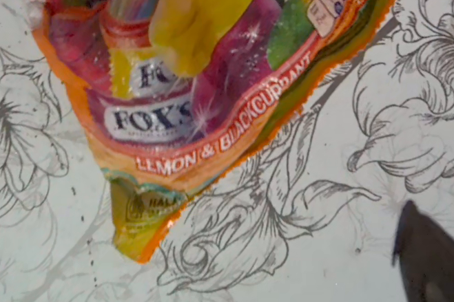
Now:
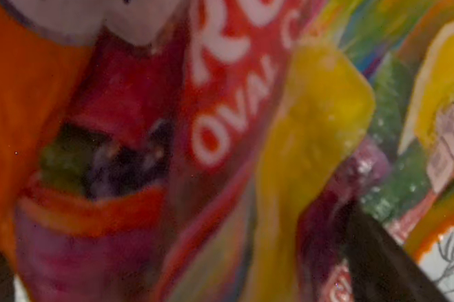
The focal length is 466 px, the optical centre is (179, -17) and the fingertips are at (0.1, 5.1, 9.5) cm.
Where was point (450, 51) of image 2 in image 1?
out of view
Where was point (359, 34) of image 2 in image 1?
out of view
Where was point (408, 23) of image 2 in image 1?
out of view
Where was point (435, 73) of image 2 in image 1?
out of view
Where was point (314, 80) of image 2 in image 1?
out of view
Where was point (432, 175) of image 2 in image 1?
[313, 20]
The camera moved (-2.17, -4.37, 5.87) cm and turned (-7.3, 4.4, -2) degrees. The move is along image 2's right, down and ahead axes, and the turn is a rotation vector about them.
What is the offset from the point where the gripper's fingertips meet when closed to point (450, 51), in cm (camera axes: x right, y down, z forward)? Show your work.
In image 1: out of view, so can't triangulate
Estimated depth ≈ 9.4 cm
Right of the camera = (x - centre x) × depth / focal length = (450 - 179) × 9.4 / 466 = 5.5 cm
Down from the camera = (y - centre y) × depth / focal length = (51 - (-17)) × 9.4 / 466 = 1.4 cm
Offset = (right, down, depth) - fingertips = (5.5, 1.4, 9.4) - (0.1, 5.1, 9.5) = (5.4, -3.7, -0.1) cm
If I closed now, would that point be between the fingertips? no
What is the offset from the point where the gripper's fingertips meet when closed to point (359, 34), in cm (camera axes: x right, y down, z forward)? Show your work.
In image 1: out of view, so can't triangulate
Estimated depth ≈ 8.8 cm
Right of the camera = (x - centre x) × depth / focal length = (359 - 179) × 8.8 / 466 = 3.4 cm
Down from the camera = (y - centre y) × depth / focal length = (34 - (-17)) × 8.8 / 466 = 1.0 cm
Offset = (right, down, depth) - fingertips = (3.4, 1.0, 8.8) - (0.1, 5.1, 9.5) = (3.3, -4.1, -0.7) cm
If I closed now, would that point be between the fingertips? no
